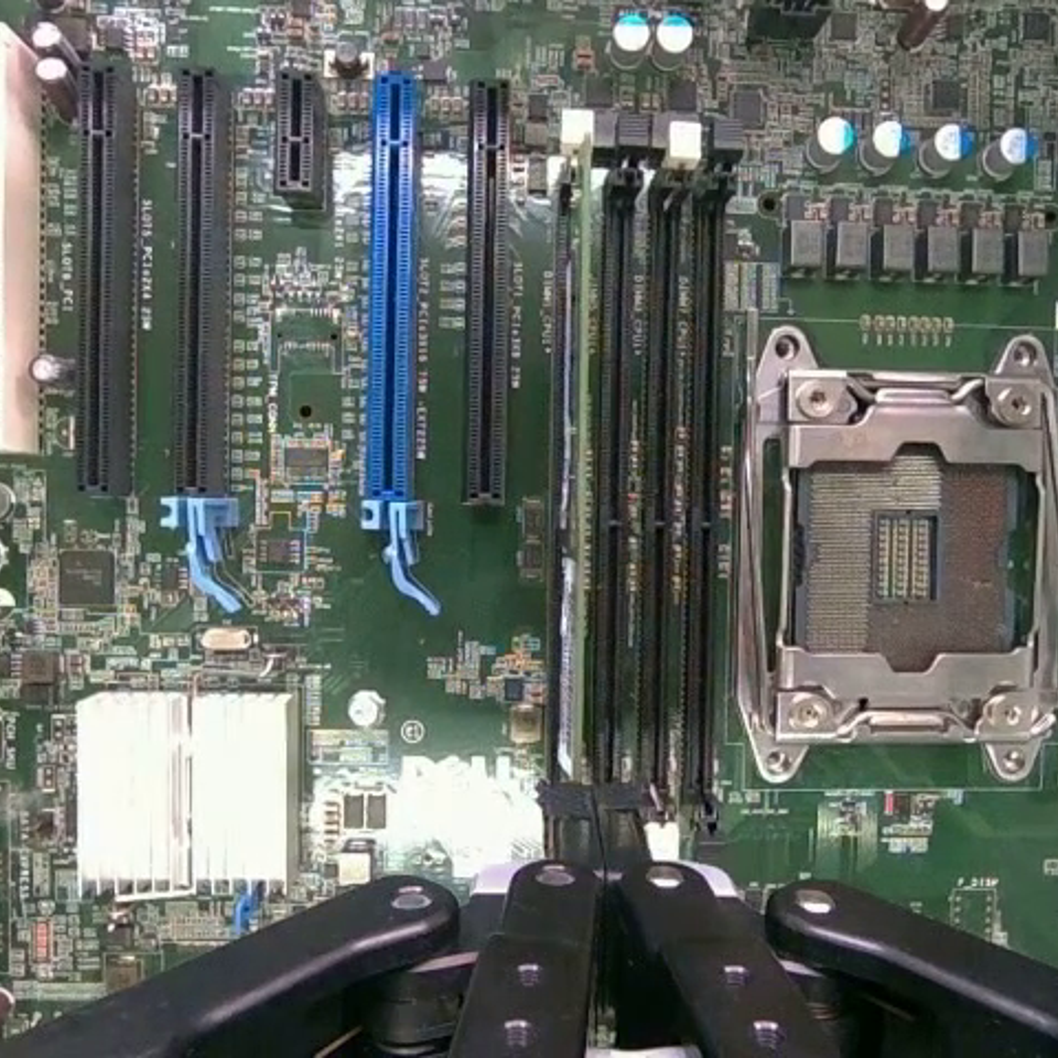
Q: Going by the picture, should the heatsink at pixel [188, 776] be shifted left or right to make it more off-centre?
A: left
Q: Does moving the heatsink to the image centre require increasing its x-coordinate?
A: yes
